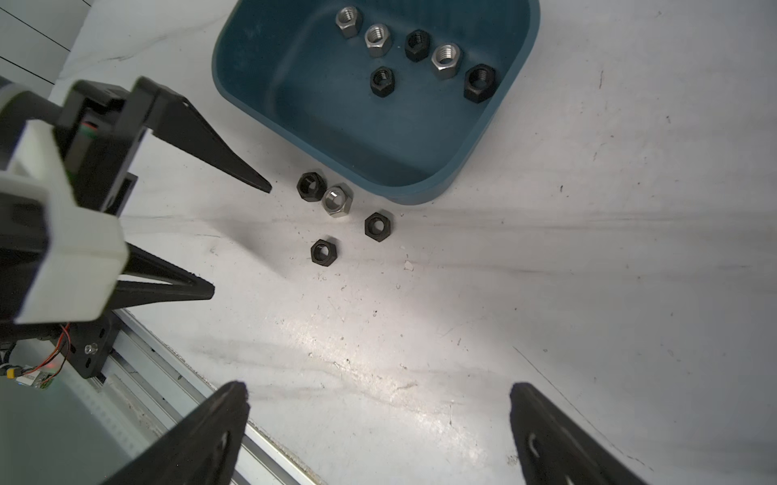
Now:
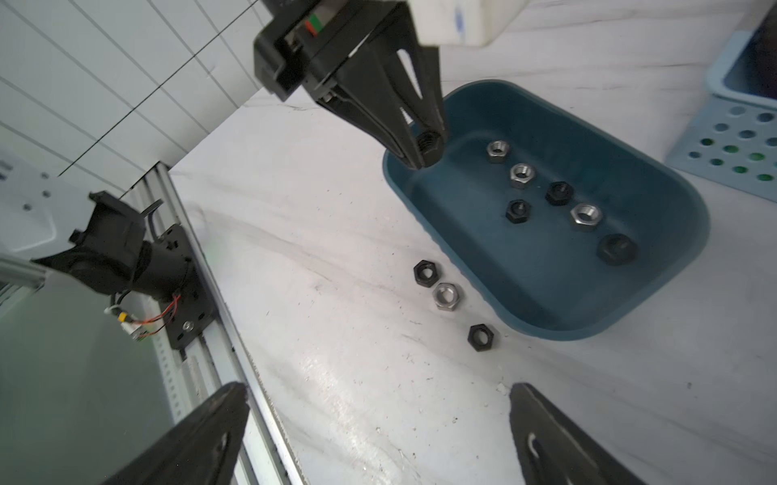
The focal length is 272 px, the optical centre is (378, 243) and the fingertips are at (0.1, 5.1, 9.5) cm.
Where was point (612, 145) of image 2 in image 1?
out of view
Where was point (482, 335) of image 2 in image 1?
[378, 224]
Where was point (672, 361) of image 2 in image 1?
[544, 172]
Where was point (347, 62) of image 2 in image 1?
out of view
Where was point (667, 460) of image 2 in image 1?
[553, 262]
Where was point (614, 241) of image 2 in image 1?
[475, 75]
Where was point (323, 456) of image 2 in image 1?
[269, 402]
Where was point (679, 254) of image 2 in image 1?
[517, 53]
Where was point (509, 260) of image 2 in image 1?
[386, 138]
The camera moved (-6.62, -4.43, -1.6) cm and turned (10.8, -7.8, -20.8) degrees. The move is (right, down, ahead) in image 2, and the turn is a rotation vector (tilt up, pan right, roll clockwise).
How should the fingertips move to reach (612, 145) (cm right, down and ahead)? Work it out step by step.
Same point in image 1: out of view, so can't triangulate
Depth ≈ 22.7 cm
Right of the camera ≈ 19.6 cm
Down from the camera ≈ -7.6 cm
From the fingertips = (right, down, depth) - fingertips = (19.6, -7.6, 22.7) - (0.1, 5.1, 9.5) = (19.5, -12.7, 13.2) cm
Between the fingers? no
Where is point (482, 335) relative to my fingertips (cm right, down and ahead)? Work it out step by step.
Same point in image 1: (378, 224)
Lens distortion: small
Without the rotation = (378, 224) rotated by (-10.8, 7.8, 20.8) degrees = (412, 282)
Shift in x = 412 - 482 = -70 px
Pixels from centre = 412 - 378 = 34 px
Depth = (focal length · move right - pixels from centre · move ahead) / shift = (272 · (-6.62) - 34 · (-1.6)) / (-70) = (-1800.64 - (-54.4)) / (-70) = -1746.24 / (-70) = 24.9 cm
Right of the camera ≈ 9.5 cm
Down from the camera ≈ 7.9 cm
From the fingertips = (right, down, depth) - fingertips = (9.5, 7.9, 24.9) - (0.1, 5.1, 9.5) = (9.4, 2.8, 15.4) cm
Between the fingers? no
